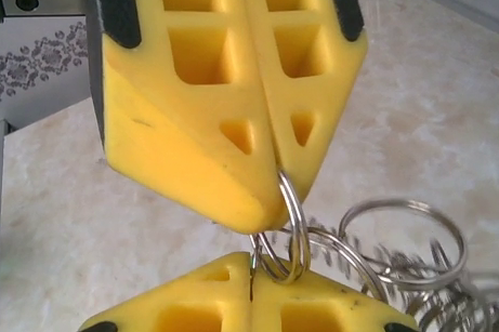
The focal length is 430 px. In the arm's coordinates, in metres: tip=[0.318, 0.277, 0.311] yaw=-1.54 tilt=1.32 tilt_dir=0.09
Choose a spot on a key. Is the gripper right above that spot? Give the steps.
Key: pixel (252, 263)
Going straight down, the gripper lands at: (253, 276)
Gap right in the image ~ 0.002 m
Gap up in the image ~ -0.003 m
Image right, in the arm's axes = (cos(yaw), sin(yaw)) = (cos(-1.54), sin(-1.54)) = (0.031, -1.000)
Image up, in the arm's axes = (-sin(yaw), cos(yaw)) = (1.000, 0.031)
Move = gap right * image right + gap up * image up = 0.002 * (0.031, -1.000) + (-0.003) * (1.000, 0.031) = (-0.003, -0.002) m
New position = tip + move = (0.318, 0.277) + (-0.003, -0.002) = (0.315, 0.275) m
Length of the move = sqrt((-0.003)**2 + (-0.002)**2) = 0.004 m
Lined up (within 0.02 m)? 0.004 < 0.02, so yes
